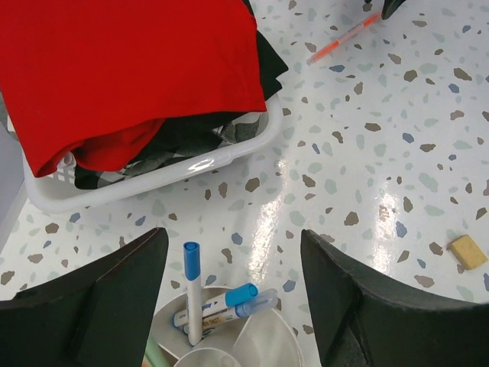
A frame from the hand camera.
Operator: Please estimate the fingertips' distance from the white rectangular tray at (153, 183).
Robot: Approximately 15.8 cm.
Operator: In gripper-forward terms, how far away is the red cloth at (130, 68) from the tips?
Robot: Approximately 16.3 cm.
Operator: For alignment with the red cloth at (130, 68), is a left correction of the hand required? (yes/no)
Robot: Yes.
